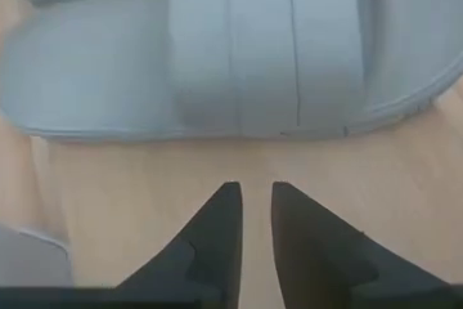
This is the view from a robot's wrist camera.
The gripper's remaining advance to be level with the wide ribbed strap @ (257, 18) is six centimetres.
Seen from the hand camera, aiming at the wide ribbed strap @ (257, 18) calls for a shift up.
